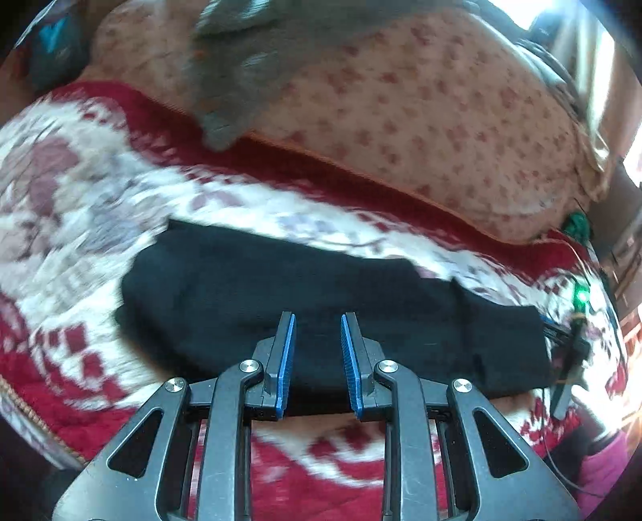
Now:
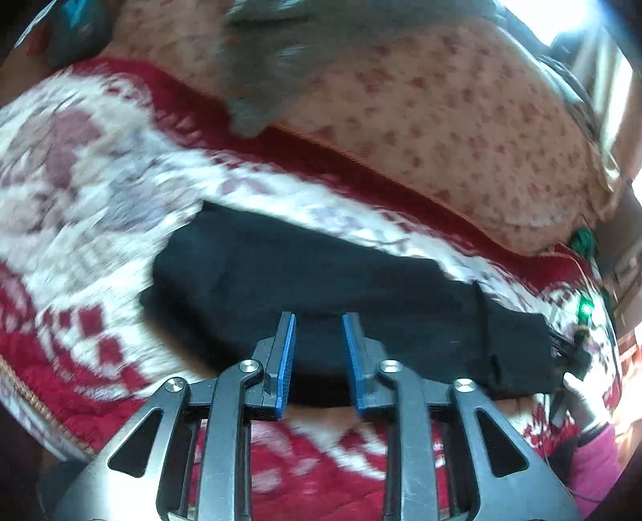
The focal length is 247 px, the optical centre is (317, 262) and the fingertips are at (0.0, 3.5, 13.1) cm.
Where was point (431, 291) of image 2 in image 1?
[408, 292]
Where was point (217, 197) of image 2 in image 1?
[185, 214]
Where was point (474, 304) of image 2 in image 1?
[453, 302]
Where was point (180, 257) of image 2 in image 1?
[147, 276]
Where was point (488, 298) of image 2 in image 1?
[473, 294]
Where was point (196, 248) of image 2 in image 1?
[163, 266]
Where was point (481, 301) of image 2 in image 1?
[460, 298]
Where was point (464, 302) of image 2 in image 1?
[441, 301]
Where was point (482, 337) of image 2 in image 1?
[462, 336]
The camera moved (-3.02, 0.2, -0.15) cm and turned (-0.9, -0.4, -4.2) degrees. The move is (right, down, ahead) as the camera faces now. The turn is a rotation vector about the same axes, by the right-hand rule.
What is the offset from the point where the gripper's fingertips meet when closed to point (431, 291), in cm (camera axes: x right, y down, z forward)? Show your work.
Match in image 1: (408, 292)
Lens distortion: too large to triangulate
Depth ≈ 20.9 cm
Right of the camera ≈ 10.5 cm
Down from the camera ≈ 2.7 cm
Offset = (right, down, depth) - fingertips = (10.5, 2.7, 20.9) - (0.0, 3.5, 13.1) = (10.5, -0.8, 7.8) cm
If I closed now, would that point be between the fingertips? no
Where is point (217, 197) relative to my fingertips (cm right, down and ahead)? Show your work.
Match in image 1: (185, 214)
Lens distortion: too large to triangulate
Depth ≈ 25.5 cm
Right of the camera ≈ -11.3 cm
Down from the camera ≈ -7.3 cm
Offset = (right, down, depth) - fingertips = (-11.3, -7.3, 25.5) - (0.0, 3.5, 13.1) = (-11.3, -10.8, 12.4) cm
If I closed now, would that point be between the fingertips? no
